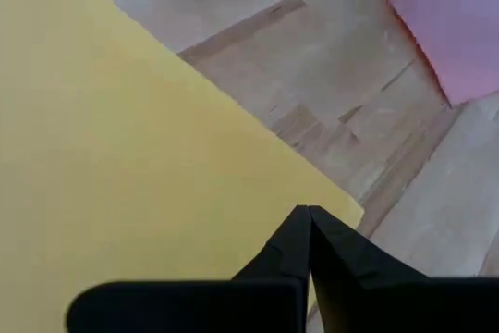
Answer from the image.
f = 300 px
Q1. lateral/vertical alignment correction for the yellow sheet at pixel (146, 185)
Give it in cm. Roughly is fine. Spell it out.
A1. left by seven centimetres, up by zero centimetres

Q2. how far in front of the tool tip is the yellow sheet at pixel (146, 185), along the approach
Give it in cm. Roughly is fine. Spell it out.
A2. three centimetres

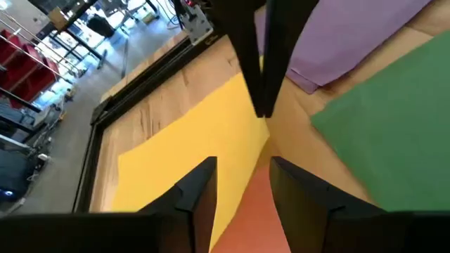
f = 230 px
Q3. lateral/vertical alignment correction for the purple sheet at pixel (350, 24)
Give it in cm. Roughly is fine. Spell it out.
A3. right by fourteen centimetres, up by eight centimetres

Q4. how far in front of the tool tip is the purple sheet at pixel (350, 24), along the approach
Give it in cm. Roughly is fine. Spell it out.
A4. twenty centimetres

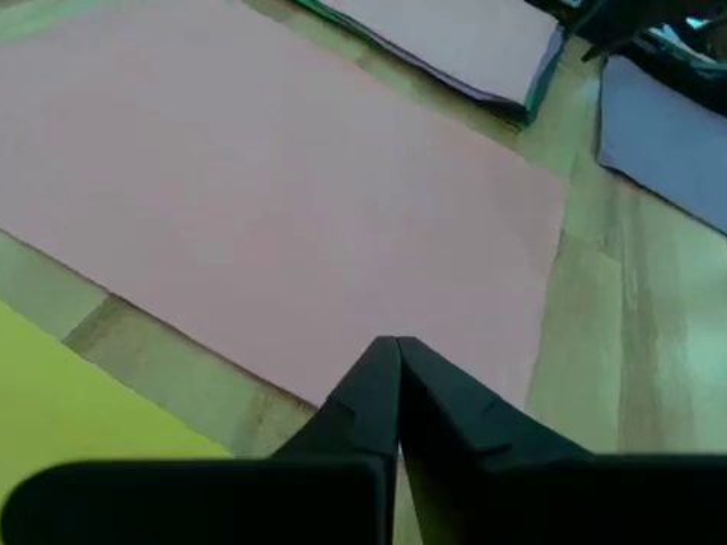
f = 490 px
Q5. lateral/vertical alignment correction for the pink sheet at pixel (194, 156)
Give it in cm. Roughly is fine. Spell it out.
A5. left by nine centimetres, up by three centimetres

Q6. how far in front of the tool tip is the pink sheet at pixel (194, 156), along the approach
Give it in cm. Roughly is fine. Spell it out.
A6. fifteen centimetres

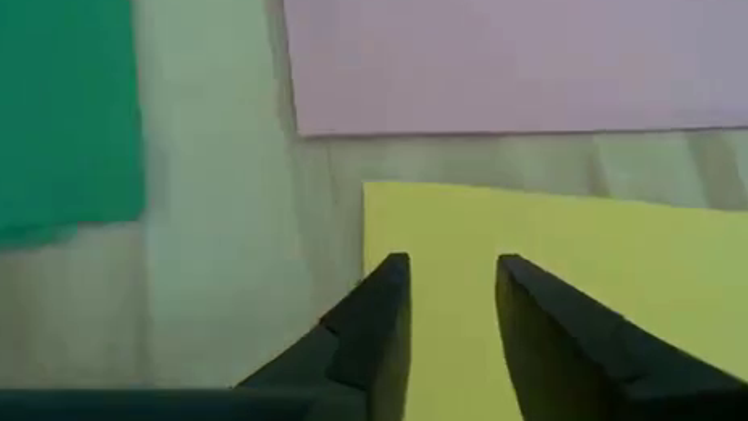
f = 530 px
Q7. lateral/vertical alignment correction for the green sheet at pixel (20, 166)
Give it in cm. Roughly is fine. Spell it out.
A7. left by eleven centimetres, up by one centimetre

Q8. how far in front of the tool tip is the pink sheet at pixel (497, 13), along the approach
Give it in cm. Roughly is fine. Spell it out.
A8. fourteen centimetres

